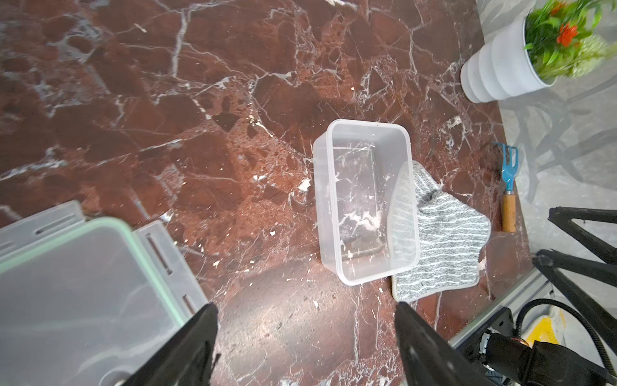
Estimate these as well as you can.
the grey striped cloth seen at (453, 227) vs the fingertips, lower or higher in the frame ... higher
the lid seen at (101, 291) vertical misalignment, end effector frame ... 9.4 cm down
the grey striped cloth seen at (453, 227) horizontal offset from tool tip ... 27.1 cm to the right
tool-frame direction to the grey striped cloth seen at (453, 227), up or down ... down
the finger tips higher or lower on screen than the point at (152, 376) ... higher
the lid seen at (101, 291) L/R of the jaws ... left
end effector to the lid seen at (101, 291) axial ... 8.9 cm
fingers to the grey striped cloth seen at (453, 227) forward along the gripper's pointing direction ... 26.5 cm
